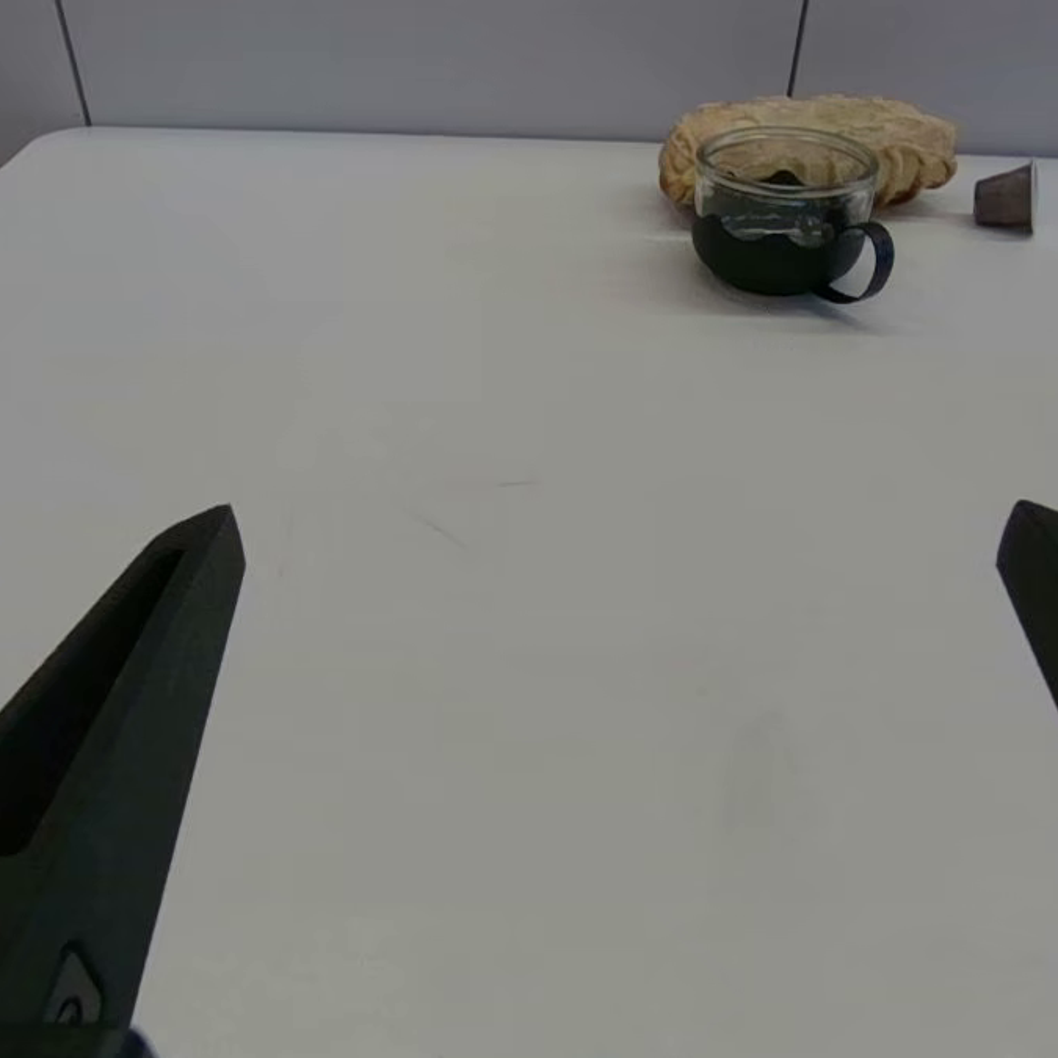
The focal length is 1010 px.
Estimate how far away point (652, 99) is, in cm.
57.6
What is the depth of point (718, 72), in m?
0.568
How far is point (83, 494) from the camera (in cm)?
32.1
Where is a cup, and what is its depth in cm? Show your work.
Position in the image: (784, 229)
Endpoints: (697, 209), (869, 217)
Size in the image = √((869 - 697)² + (217 - 209)²) = 172 px
True size ≈ 7.0 cm
Distance = focal length × true size / size in the image = 1010 × 7.0 / 172 = 41.1 cm
